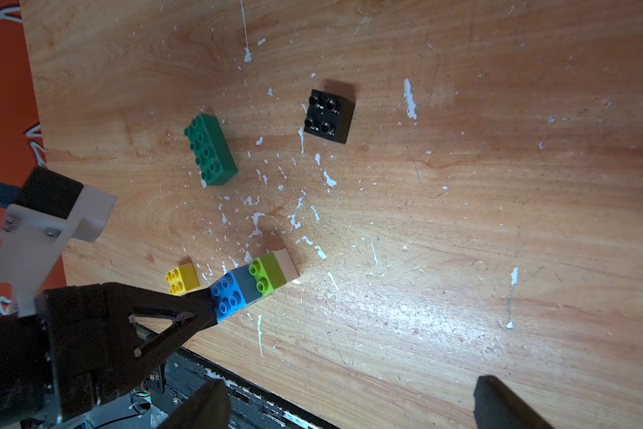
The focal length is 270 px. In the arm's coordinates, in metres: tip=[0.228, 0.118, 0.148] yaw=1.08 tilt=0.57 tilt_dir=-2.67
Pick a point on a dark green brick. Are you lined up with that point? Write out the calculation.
Dark green brick: pixel (210, 149)
Where the gripper would land: (434, 281)
Offset right in the picture ≈ -0.226 m
Offset up in the picture ≈ 0.104 m
Picture right, in the arm's axes = (cos(yaw), sin(yaw)) = (cos(1.08), sin(1.08)) = (0.471, 0.882)
Picture up, in the arm's axes = (-sin(yaw), cos(yaw)) = (-0.882, 0.471)
Move = offset right × picture right + offset up × picture up = -0.226 × (0.471, 0.882) + 0.104 × (-0.882, 0.471) = (-0.198, -0.150) m
Goal = tip + move = (0.228, 0.118) + (-0.198, -0.150) = (0.030, -0.032) m
Length of the move = √((-0.198)² + (-0.150)²) = 0.248 m
Lined up (within 0.02 m)? 0.248 ≥ 0.02, so no
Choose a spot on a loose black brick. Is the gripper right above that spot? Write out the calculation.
Loose black brick: pixel (328, 116)
Where the gripper would land: (434, 281)
Offset right in the picture ≈ -0.083 m
Offset up in the picture ≈ 0.119 m
Picture right, in the arm's axes = (cos(yaw), sin(yaw)) = (cos(1.08), sin(1.08)) = (0.471, 0.882)
Picture up, in the arm's axes = (-sin(yaw), cos(yaw)) = (-0.882, 0.471)
Move = offset right × picture right + offset up × picture up = -0.083 × (0.471, 0.882) + 0.119 × (-0.882, 0.471) = (-0.144, -0.017) m
Goal = tip + move = (0.228, 0.118) + (-0.144, -0.017) = (0.084, 0.101) m
Length of the move = √((-0.144)² + (-0.017)²) = 0.145 m
Lined up (within 0.02 m)? 0.145 ≥ 0.02, so no
